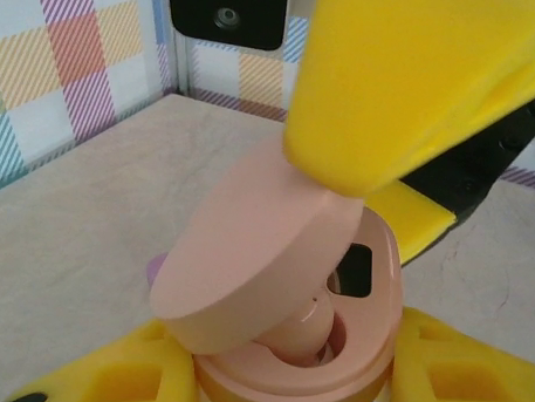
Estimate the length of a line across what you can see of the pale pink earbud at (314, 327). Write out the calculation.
Physical span ≈ 1.2 cm
Edges: (278, 357), (334, 312)
Span in the image = √((334 - 278)² + (357 - 312)²) = 72 px
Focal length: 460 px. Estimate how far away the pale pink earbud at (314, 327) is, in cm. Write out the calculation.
Distance = focal length · physical span / span in the image = 460 · 1.2 / 72 = 7.7 cm
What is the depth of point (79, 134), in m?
0.699
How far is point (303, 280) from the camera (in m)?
0.062
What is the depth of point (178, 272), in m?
0.075
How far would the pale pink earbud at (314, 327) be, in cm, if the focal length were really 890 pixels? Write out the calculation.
Distance = focal length · physical span / span in the image = 890 · 1.2 / 72 = 14.8 cm
